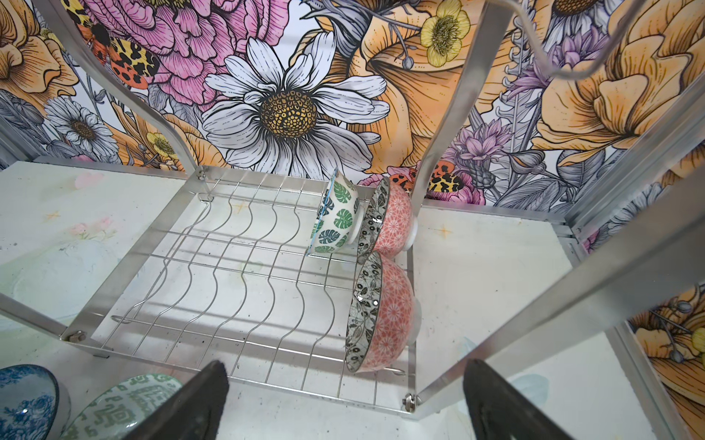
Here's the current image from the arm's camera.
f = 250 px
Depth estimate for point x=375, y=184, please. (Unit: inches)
20.2 in
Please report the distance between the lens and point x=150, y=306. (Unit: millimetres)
346 mm
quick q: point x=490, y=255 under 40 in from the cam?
yes
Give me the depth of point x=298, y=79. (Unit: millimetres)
381 mm
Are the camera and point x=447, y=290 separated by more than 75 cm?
no
